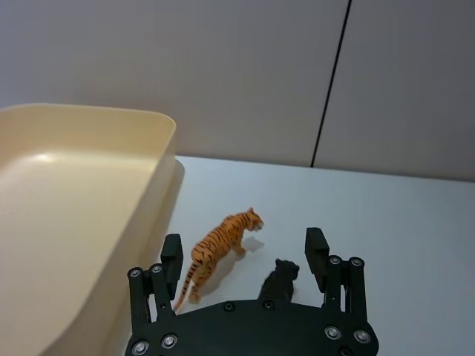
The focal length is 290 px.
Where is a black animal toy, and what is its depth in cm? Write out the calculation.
Pixel: (280, 280)
Edge pixels: (266, 278), (293, 285)
Span in pixels = sqrt((293 - 266)^2 + (285 - 278)^2) = 28 px
Real span: about 2.8 cm
Depth = focal length * real span / span in pixels = 290 * 2.8 / 28 = 29.0 cm
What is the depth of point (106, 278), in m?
0.210
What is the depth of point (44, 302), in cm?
26.6
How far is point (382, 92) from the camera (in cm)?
42.8
